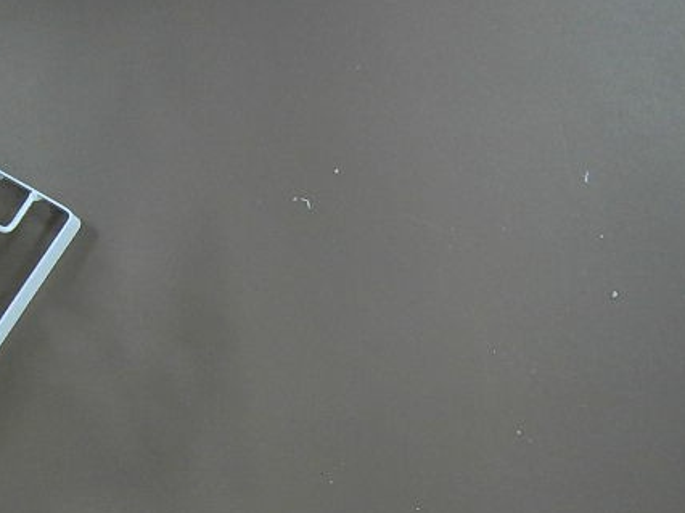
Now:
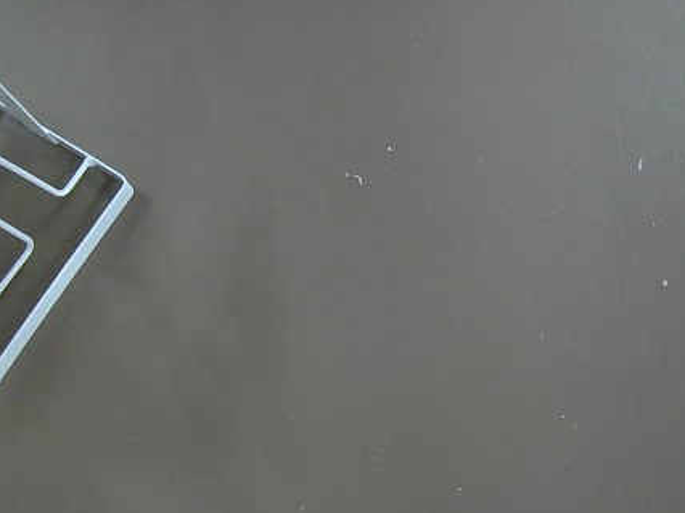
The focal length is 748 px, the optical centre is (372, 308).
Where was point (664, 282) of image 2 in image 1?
[614, 293]
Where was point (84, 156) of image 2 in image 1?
[29, 191]
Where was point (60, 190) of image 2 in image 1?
[5, 226]
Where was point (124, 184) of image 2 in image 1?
[70, 216]
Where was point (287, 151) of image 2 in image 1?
[234, 178]
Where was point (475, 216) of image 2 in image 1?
[424, 235]
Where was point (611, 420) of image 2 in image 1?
[566, 433]
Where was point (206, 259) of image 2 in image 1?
[156, 289]
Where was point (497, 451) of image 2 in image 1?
[454, 469]
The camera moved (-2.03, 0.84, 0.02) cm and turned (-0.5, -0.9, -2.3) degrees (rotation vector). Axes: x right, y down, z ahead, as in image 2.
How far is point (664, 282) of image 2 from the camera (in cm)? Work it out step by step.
Match in image 1: (614, 293)
Lens distortion: small
With the camera's turn undone = (614, 293) rotated by (0.5, 0.9, 2.3) degrees = (628, 296)
Disparity in x = 628 - 664 = -36 px
Pixels from centre = 628 - 372 = 256 px
Depth = (focal length * move right - pixels from centre * move ahead) / disparity = (748 * (-2.03) - 256 * 0.02) / (-36) = (-1518.44 - 5.12) / (-36) = -1523.56 / (-36) = 42.3 cm
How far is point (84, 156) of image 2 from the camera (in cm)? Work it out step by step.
Match in image 1: (29, 191)
Lens distortion: small
With the camera's turn undone = (29, 191) rotated by (0.5, 0.9, 2.3) degrees = (48, 172)
Disparity in x = 48 - 84 = -36 px
Pixels from centre = 48 - 372 = -324 px
Depth = (focal length * move right - pixels from centre * move ahead) / disparity = (748 * (-2.03) - (-324) * 0.02) / (-36) = (-1518.44 - (-6.48)) / (-36) = -1511.96 / (-36) = 42.0 cm
